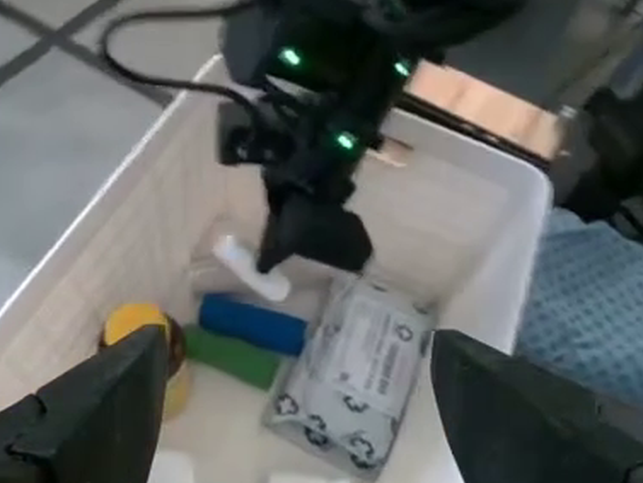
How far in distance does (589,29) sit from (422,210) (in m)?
2.101

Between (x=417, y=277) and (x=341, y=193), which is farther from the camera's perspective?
(x=417, y=277)

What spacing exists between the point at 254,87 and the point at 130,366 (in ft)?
0.946

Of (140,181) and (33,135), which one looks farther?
(33,135)

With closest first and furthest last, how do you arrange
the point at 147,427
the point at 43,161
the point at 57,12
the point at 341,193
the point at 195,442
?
1. the point at 147,427
2. the point at 341,193
3. the point at 195,442
4. the point at 43,161
5. the point at 57,12

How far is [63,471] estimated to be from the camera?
0.058 m

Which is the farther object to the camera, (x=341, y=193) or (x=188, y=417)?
(x=188, y=417)

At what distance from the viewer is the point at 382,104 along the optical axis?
0.373 metres

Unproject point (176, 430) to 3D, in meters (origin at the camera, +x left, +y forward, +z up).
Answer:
(0.136, 0.500, -0.178)

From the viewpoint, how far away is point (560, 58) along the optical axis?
6.892ft

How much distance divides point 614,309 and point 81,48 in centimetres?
194.5

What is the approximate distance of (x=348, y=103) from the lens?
367 mm

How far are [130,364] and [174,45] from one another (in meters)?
2.152

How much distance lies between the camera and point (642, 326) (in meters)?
0.604

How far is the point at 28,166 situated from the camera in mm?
1628

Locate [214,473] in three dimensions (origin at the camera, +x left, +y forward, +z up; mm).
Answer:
(98, 485, -211)

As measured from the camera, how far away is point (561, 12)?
2.265 m

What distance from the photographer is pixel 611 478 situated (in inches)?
2.53

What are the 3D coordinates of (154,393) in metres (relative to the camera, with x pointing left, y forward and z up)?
(0.029, 0.092, -0.026)

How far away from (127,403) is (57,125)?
6.245 feet

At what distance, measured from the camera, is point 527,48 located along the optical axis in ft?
6.904

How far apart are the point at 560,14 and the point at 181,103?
7.266 ft

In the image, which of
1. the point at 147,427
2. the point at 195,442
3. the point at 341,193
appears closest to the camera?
the point at 147,427
